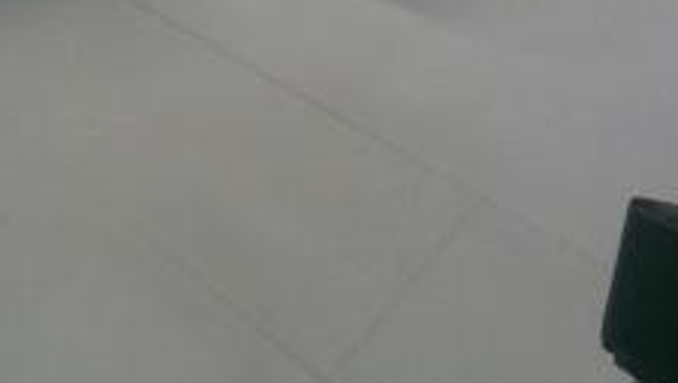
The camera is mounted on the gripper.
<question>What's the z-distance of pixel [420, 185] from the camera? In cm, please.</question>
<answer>26.2</answer>
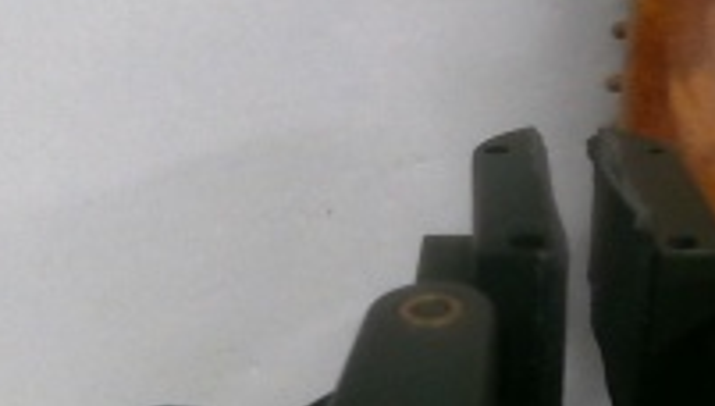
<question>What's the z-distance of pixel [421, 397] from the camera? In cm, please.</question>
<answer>6.6</answer>
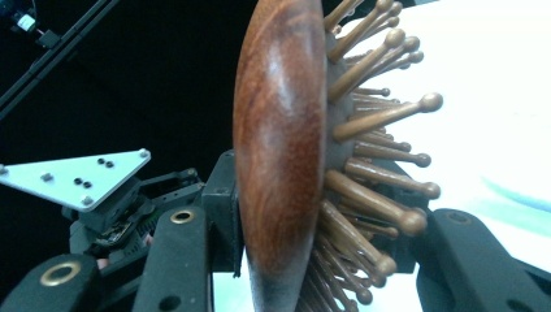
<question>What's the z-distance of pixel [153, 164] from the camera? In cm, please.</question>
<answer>120.0</answer>
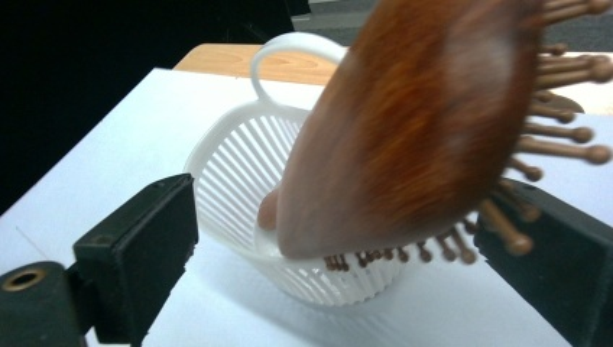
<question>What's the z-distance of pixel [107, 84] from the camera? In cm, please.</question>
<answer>111.1</answer>
